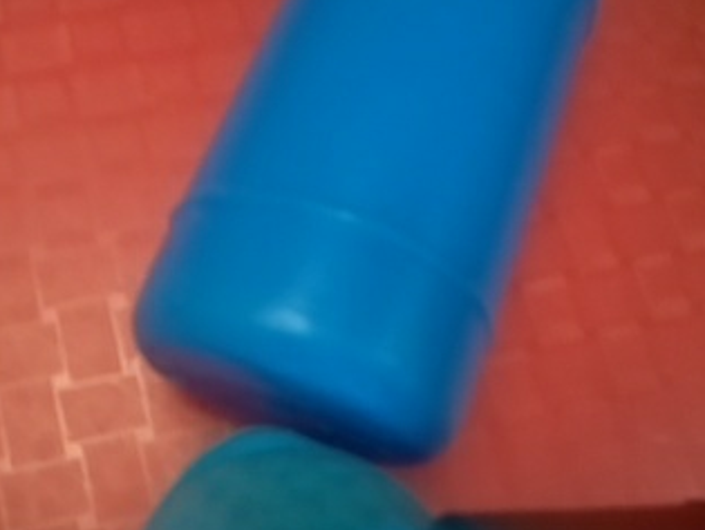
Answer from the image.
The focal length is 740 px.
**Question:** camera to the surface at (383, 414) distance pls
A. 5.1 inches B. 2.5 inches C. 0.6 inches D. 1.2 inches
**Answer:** B

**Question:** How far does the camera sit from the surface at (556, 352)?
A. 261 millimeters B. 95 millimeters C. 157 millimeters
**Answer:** B

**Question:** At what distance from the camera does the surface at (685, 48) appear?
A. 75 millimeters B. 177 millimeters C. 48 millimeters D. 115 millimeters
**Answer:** D

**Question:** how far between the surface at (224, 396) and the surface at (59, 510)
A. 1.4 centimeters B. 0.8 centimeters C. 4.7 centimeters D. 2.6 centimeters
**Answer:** D

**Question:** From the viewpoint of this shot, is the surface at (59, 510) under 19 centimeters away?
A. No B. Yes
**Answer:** B

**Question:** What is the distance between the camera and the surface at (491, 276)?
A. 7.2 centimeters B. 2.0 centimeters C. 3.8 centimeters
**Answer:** A

